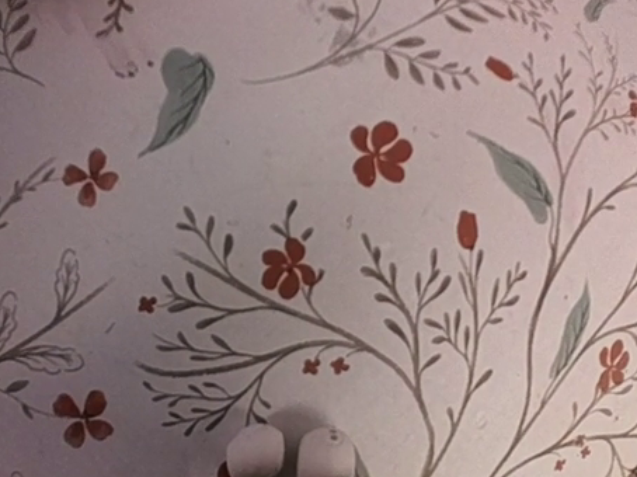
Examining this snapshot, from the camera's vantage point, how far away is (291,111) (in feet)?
0.363

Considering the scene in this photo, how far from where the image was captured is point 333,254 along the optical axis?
109 mm

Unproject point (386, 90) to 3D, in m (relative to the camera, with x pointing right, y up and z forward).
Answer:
(0.017, 0.037, 0.117)

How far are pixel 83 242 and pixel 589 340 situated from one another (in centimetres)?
13.7

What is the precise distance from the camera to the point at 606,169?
13.1 centimetres

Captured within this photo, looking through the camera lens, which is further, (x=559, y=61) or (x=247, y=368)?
(x=559, y=61)

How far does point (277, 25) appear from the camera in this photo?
113mm

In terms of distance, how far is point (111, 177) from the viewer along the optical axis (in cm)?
10.0

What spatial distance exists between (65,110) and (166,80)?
0.025 metres

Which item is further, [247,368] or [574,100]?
[574,100]

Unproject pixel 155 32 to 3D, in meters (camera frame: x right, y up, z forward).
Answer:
(-0.039, 0.051, 0.106)

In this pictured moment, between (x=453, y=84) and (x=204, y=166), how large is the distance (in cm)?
6.9

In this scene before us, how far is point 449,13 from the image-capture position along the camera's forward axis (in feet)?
0.408

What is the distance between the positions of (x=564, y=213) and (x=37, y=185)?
13.8 cm

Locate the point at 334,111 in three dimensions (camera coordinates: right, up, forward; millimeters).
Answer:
(4, 31, 113)

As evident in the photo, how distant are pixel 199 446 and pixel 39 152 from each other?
7.7 centimetres

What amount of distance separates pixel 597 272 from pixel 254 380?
10.2cm

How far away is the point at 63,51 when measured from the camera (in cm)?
10.0

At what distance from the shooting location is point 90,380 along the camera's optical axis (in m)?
0.094

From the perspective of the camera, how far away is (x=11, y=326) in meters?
0.091

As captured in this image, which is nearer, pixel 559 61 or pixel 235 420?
pixel 235 420
